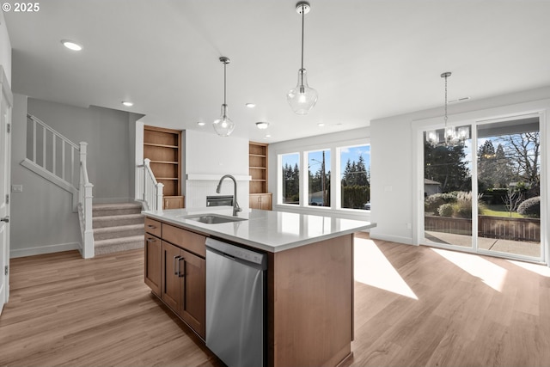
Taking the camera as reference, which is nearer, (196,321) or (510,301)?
(196,321)

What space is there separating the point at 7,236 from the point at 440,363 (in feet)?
13.0

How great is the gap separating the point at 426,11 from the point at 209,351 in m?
3.03

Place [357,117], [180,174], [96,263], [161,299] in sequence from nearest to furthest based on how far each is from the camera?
[161,299] < [96,263] < [357,117] < [180,174]

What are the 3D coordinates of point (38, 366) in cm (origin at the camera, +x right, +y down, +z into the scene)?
(-150, 116, 169)

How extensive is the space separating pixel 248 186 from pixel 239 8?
6.04 metres

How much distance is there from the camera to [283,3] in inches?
79.1

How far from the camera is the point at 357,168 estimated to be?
6.83m

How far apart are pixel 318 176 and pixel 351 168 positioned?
1.05m

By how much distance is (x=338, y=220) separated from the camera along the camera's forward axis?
81.0 inches

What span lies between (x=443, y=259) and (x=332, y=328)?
10.8ft

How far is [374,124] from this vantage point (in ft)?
18.5

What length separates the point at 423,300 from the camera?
105 inches

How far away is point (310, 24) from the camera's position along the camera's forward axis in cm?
226

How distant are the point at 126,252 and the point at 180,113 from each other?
268 centimetres

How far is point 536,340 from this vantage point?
6.53ft

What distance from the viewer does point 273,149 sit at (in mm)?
8805

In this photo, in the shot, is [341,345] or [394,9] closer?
[341,345]

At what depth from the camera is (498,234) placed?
4.24 meters

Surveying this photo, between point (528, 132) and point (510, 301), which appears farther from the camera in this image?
point (528, 132)

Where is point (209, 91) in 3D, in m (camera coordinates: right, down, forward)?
(-0.98, -1.37, 3.96)

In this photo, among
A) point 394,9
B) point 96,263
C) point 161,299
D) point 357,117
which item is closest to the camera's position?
point 394,9

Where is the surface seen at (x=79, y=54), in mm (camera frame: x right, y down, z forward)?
(-2064, -1361, 2814)
